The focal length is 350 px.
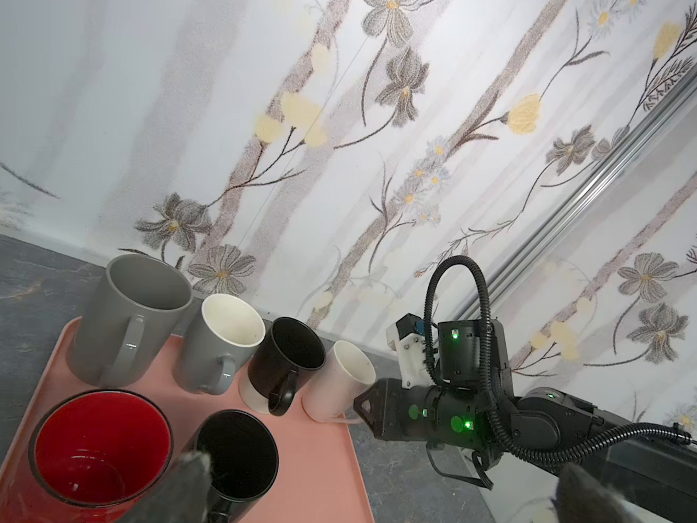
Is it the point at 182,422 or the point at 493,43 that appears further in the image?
the point at 493,43

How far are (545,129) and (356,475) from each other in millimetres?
695

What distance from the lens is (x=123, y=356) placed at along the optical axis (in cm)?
33.2

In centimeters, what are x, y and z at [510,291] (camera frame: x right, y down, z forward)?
(41.8, 7.2, 86.0)

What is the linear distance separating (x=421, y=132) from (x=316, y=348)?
39.1 cm

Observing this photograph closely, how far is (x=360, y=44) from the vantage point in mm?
519

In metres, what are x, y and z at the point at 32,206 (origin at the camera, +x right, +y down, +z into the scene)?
(-0.408, -0.065, 0.501)

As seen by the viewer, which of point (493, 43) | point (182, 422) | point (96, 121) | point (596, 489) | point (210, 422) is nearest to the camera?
point (596, 489)

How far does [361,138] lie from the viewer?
0.593 meters

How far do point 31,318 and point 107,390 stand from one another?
0.182 m

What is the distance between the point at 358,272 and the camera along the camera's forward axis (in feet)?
2.438

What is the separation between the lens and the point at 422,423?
376 mm

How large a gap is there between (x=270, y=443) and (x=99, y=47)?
0.456 metres

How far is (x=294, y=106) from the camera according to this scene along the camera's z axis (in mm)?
537

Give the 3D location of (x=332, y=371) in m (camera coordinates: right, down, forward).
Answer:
(-0.020, 0.147, 0.496)

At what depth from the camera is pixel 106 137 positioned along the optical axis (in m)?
0.488

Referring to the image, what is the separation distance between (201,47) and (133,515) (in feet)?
1.672

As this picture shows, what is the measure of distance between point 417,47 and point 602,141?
0.509 m

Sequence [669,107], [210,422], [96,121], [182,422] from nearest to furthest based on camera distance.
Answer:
[210,422] < [182,422] < [96,121] < [669,107]

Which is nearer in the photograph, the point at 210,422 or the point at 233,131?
the point at 210,422

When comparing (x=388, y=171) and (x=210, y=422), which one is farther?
(x=388, y=171)

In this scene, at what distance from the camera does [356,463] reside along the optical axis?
1.659 feet

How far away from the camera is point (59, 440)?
287mm
